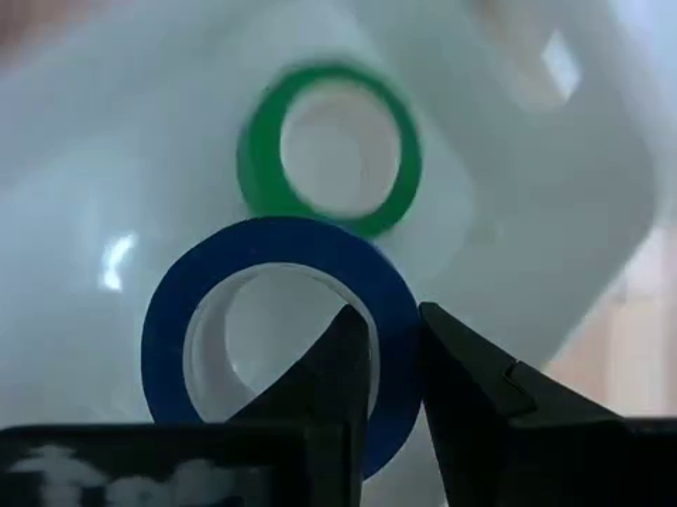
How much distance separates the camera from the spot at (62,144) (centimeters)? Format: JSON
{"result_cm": 14.8}
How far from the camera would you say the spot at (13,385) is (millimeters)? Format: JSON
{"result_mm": 142}
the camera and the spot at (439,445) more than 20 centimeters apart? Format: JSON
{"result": false}
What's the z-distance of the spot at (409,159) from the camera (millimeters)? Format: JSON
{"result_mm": 164}
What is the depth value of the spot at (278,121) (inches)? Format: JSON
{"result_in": 6.1}
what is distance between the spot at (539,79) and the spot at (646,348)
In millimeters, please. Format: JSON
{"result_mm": 179}
